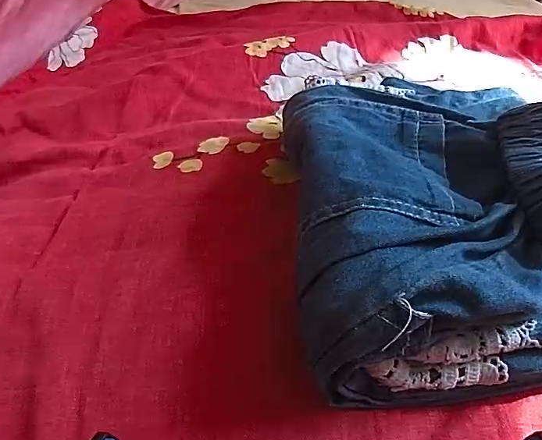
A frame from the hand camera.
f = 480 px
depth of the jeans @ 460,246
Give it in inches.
6.1
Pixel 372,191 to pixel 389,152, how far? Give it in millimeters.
36
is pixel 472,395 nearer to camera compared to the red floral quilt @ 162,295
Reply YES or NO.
YES
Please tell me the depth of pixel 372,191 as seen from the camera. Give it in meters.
0.180
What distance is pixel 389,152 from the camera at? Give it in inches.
8.2
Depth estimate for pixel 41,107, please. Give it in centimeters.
35.6
